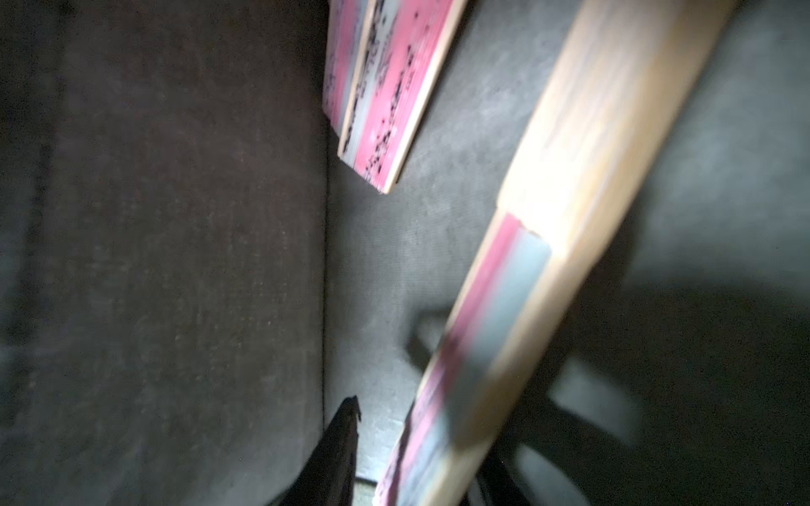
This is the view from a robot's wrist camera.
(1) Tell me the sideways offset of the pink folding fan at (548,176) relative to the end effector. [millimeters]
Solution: 28 mm right
